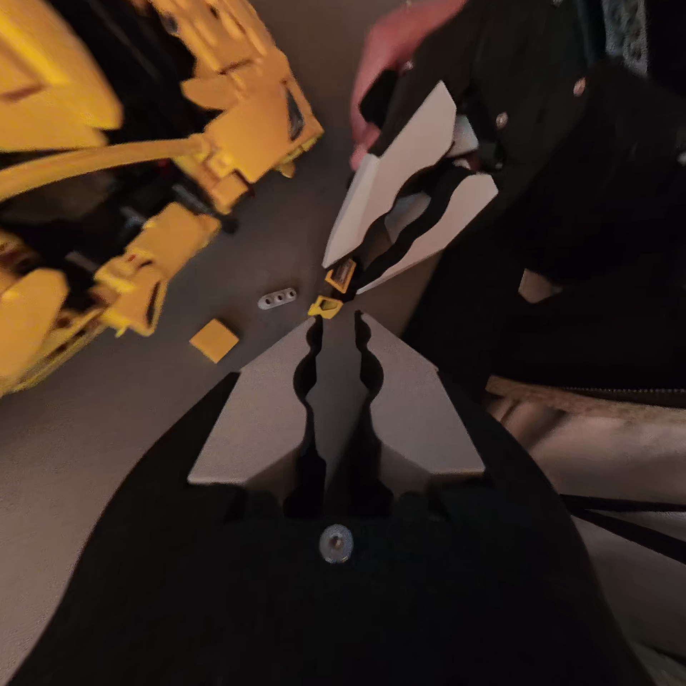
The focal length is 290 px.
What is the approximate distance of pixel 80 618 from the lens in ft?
0.15

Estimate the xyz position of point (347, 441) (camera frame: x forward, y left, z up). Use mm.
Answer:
(193, -3, -66)

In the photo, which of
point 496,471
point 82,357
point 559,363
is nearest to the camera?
point 496,471

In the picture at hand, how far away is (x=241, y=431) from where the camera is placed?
0.244 ft

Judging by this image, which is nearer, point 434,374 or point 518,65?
point 434,374

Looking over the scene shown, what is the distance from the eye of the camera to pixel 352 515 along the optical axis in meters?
0.17

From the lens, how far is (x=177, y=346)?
0.463 feet

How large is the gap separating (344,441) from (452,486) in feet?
0.44

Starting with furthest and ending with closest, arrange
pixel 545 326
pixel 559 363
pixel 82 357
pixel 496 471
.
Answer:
1. pixel 545 326
2. pixel 559 363
3. pixel 82 357
4. pixel 496 471

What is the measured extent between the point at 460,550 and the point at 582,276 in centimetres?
37.9

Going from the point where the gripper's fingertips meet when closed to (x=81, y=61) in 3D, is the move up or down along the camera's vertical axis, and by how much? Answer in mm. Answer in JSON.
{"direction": "up", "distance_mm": 58}

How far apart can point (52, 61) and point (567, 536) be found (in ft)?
0.51

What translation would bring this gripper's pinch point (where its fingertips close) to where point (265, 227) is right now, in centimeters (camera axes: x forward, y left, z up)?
(1.7, 4.6, 5.4)

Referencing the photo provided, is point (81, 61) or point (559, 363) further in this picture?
point (559, 363)

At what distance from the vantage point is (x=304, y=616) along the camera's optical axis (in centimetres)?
4.2

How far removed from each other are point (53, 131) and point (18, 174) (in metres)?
0.01

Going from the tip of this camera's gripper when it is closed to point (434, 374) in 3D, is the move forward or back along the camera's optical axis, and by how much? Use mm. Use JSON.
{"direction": "back", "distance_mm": 58}

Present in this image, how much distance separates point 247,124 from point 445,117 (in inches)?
3.59

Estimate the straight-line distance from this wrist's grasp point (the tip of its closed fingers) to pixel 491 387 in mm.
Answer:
204

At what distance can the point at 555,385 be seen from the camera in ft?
0.79

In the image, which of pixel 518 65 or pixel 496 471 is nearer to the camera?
pixel 496 471

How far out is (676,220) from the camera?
24.3 centimetres

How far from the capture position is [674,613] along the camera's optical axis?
0.502 ft

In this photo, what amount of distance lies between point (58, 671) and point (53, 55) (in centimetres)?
12.3

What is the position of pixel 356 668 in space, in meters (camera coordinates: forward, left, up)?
(0.038, -0.002, -0.043)

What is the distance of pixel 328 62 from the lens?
7.97 inches

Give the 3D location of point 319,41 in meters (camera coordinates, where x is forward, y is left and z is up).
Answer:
(0.199, 0.016, 0.208)
